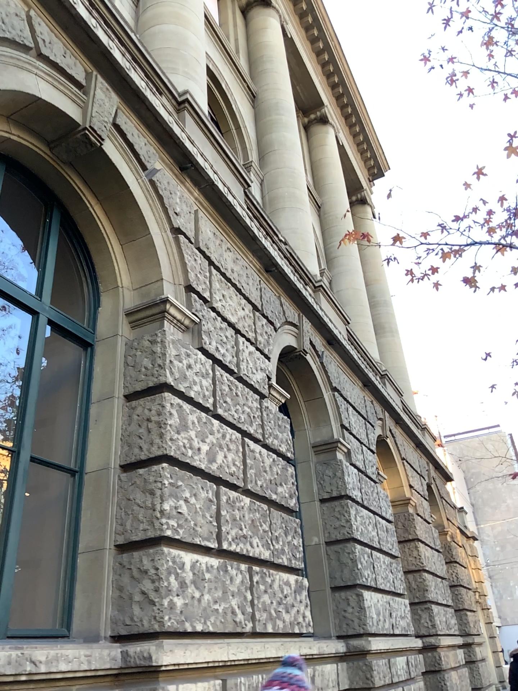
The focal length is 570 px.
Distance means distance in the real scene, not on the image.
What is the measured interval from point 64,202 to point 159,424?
189 cm

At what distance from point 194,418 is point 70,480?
97 centimetres

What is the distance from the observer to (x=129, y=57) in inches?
177

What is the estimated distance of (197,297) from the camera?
4.80 meters

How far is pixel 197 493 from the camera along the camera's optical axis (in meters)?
3.93

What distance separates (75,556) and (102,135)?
9.50ft

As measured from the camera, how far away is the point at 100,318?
4340mm

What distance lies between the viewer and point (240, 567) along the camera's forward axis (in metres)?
4.15

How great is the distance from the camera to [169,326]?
4.34 metres

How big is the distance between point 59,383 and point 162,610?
6.69ft

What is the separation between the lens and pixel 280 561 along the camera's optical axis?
4840 millimetres

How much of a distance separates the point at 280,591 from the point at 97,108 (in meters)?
3.97

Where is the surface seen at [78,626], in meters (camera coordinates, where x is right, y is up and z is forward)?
(-1.06, -1.70, 3.38)

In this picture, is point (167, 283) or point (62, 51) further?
point (167, 283)

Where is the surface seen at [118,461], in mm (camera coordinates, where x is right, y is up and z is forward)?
(-903, -800, 3721)

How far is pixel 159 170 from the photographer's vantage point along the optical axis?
4797 millimetres

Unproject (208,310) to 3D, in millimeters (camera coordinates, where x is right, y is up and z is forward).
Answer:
(-429, 240, 4906)

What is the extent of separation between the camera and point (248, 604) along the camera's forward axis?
4.08 meters

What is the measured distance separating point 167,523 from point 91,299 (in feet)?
6.18
